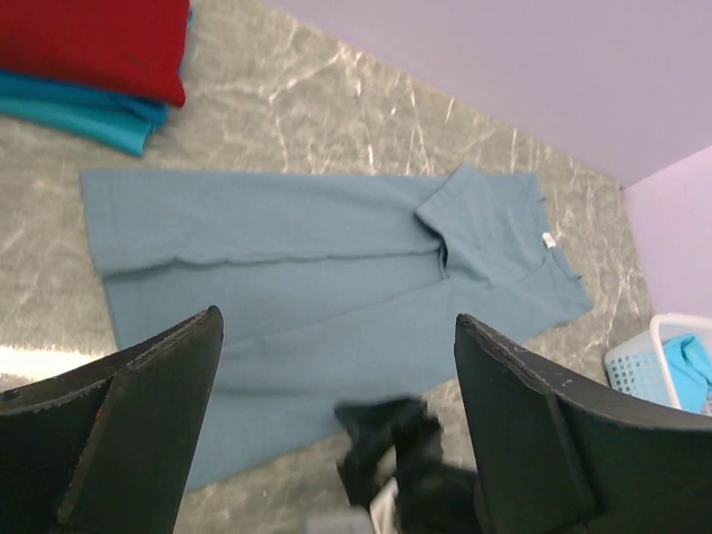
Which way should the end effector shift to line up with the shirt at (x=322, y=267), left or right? Left.
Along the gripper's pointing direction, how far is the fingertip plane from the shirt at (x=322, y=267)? 22.5 centimeters.
